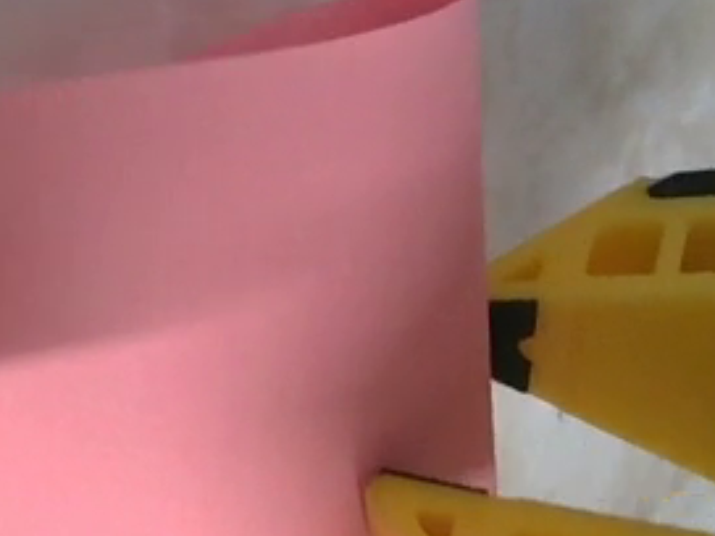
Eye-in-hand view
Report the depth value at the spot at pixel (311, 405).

about 138 millimeters

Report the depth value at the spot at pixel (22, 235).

about 106 millimeters

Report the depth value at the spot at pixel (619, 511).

about 272 millimeters

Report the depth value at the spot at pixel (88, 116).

about 107 millimeters

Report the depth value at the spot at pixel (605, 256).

about 168 millimeters

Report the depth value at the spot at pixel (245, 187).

about 122 millimeters

